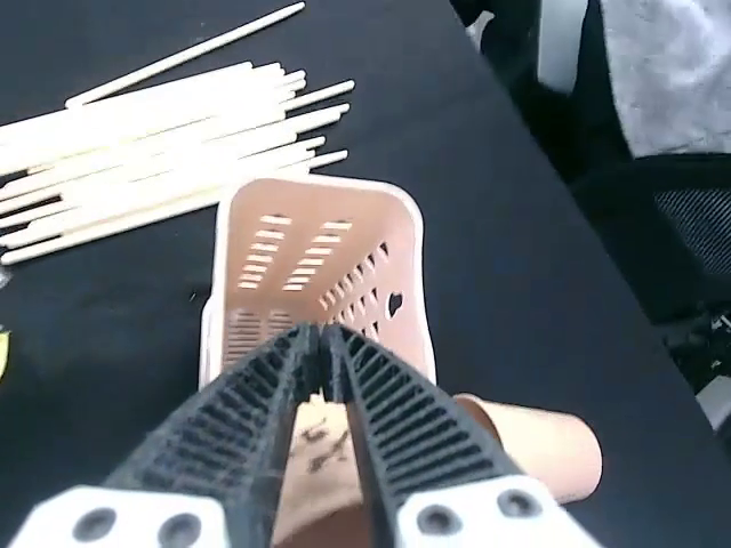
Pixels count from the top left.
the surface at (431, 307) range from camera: 37.1 cm
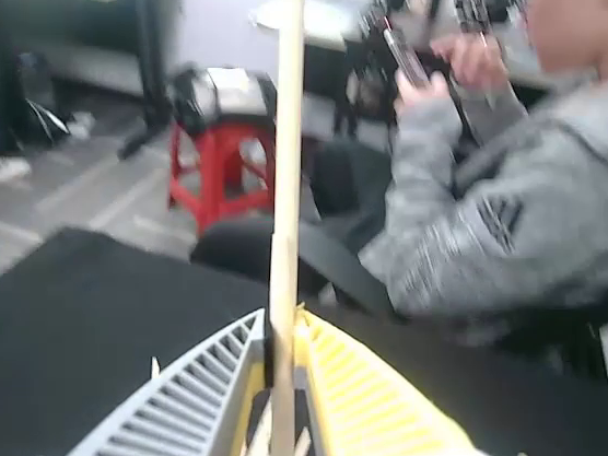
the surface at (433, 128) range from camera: 69.9 cm
